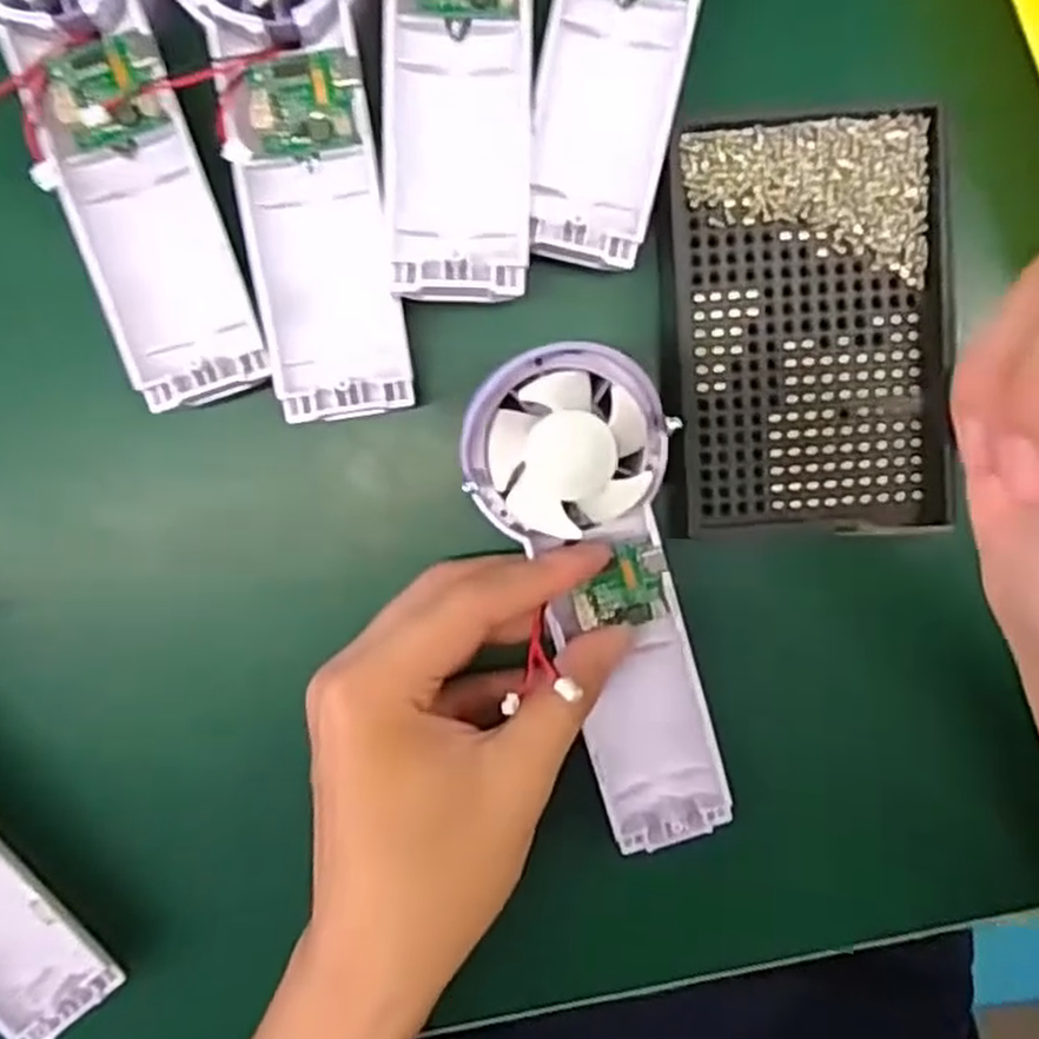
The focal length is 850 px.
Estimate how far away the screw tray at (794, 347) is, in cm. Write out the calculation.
Edge pixels: (802, 115), (821, 529)
Physical size ≈ 13.7 cm
Size in pixels = √((821 − 802)² + (529 − 115)²) = 414 px
Distance = focal length × physical size ÷ size in pixels = 850 × 13.7 ÷ 414 = 28.1 cm
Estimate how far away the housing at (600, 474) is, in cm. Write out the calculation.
Edge pixels: (555, 344), (629, 855)
Physical size ≈ 16.7 cm
Size in pixels = √((629 − 555)² + (855 − 344)²) = 516 px
Distance = focal length × physical size ÷ size in pixels = 850 × 16.7 ÷ 516 = 27.5 cm
